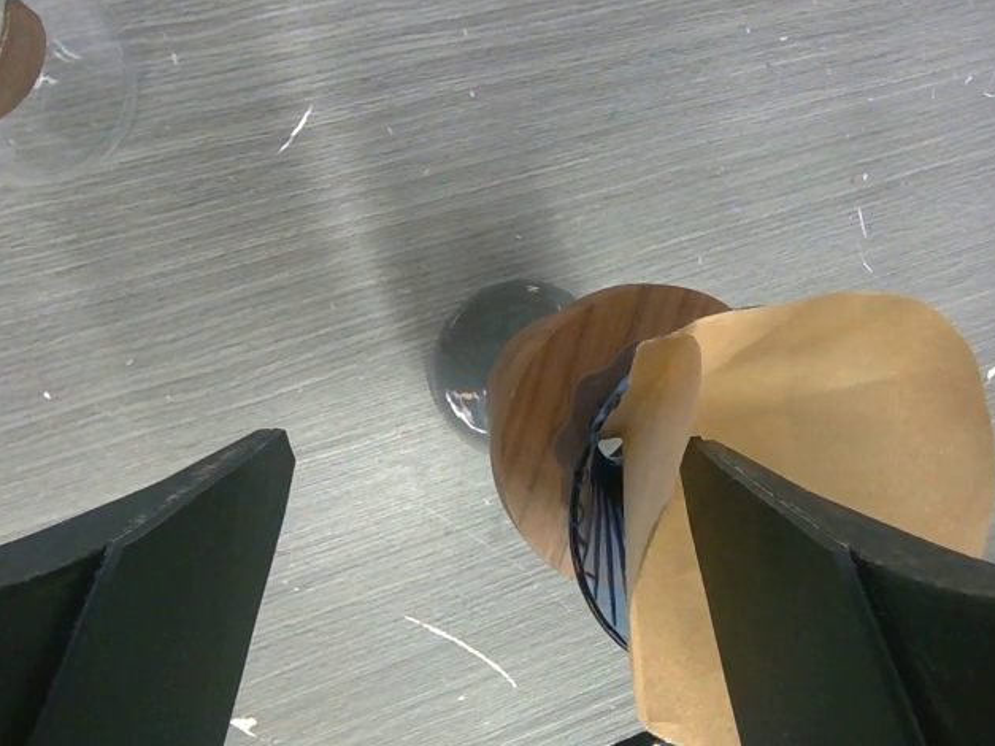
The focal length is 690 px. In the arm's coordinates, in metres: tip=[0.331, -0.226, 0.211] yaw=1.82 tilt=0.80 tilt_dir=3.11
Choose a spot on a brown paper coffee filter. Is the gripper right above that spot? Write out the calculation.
Brown paper coffee filter: at (827, 381)
Where the gripper would land: (380, 365)
Offset right in the image ≈ 0.078 m
Offset up in the image ≈ 0.014 m, ignoring height (the point only appears below the landing spot because of the viewpoint)
Image right, in the arm's axes = (cos(yaw), sin(yaw)) = (cos(1.82), sin(1.82)) = (-0.247, 0.969)
Image up, in the arm's axes = (-sin(yaw), cos(yaw)) = (-0.969, -0.247)
Move = offset right × image right + offset up × image up = 0.078 × (-0.247, 0.969) + 0.014 × (-0.969, -0.247) = (-0.033, 0.072) m
New position = tip + move = (0.331, -0.226) + (-0.033, 0.072) = (0.298, -0.154) m
Length of the move = √((-0.033)² + 0.072²) = 0.079 m
Lined up (within 0.02 m)? 0.079 ≥ 0.02, so no
